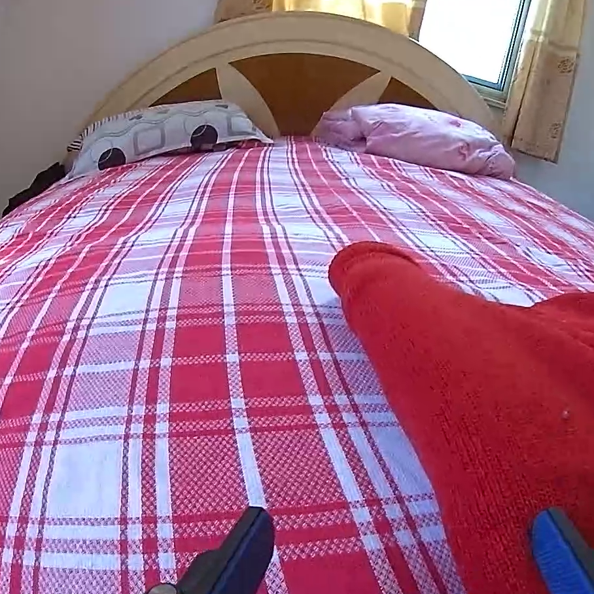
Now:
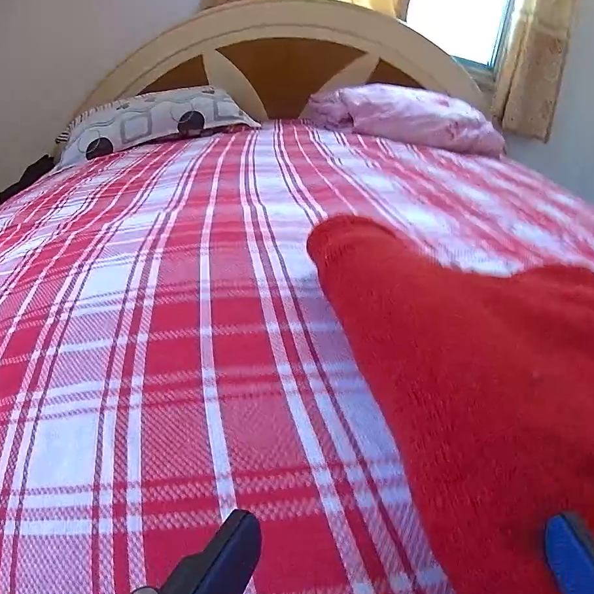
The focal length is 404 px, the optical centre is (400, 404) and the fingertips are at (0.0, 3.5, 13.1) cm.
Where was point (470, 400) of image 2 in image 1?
[499, 433]
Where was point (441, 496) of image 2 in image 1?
[475, 530]
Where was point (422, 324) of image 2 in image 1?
[449, 355]
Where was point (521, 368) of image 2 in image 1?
[547, 401]
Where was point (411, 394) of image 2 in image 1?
[441, 428]
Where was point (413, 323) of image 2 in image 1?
[439, 354]
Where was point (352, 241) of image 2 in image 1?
[375, 269]
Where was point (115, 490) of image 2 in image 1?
[144, 525]
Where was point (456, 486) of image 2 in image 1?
[492, 522]
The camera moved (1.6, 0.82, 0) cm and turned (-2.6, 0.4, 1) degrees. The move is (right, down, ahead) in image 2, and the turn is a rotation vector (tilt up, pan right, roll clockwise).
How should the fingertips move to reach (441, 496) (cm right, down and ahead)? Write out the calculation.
Same point in image 1: (475, 530)
Lens distortion: too large to triangulate
Estimated depth ≈ 13.1 cm
Right of the camera = (x − centre x) × depth / focal length = (441 − 400) × 13.1 / 404 = 1.3 cm
Down from the camera = (y − centre y) × depth / focal length = (496 − 404) × 13.1 / 404 = 3.0 cm
Offset = (right, down, depth) − fingertips = (1.3, 3.0, 13.1) − (0.0, 3.5, 13.1) = (1.3, -0.5, 0.0) cm
Would the fingertips close on that exact spot? yes
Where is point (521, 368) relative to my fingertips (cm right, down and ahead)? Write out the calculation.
Same point in image 1: (547, 401)
Lens distortion: too large to triangulate
Estimated depth ≈ 15.0 cm
Right of the camera = (x − centre x) × depth / focal length = (521 − 400) × 15.0 / 404 = 4.5 cm
Down from the camera = (y − centre y) × depth / focal length = (368 − 404) × 15.0 / 404 = -1.3 cm
Offset = (right, down, depth) − fingertips = (4.5, -1.3, 15.0) − (0.0, 3.5, 13.1) = (4.5, -4.8, 1.9) cm
Would the fingertips close on that exact spot? no
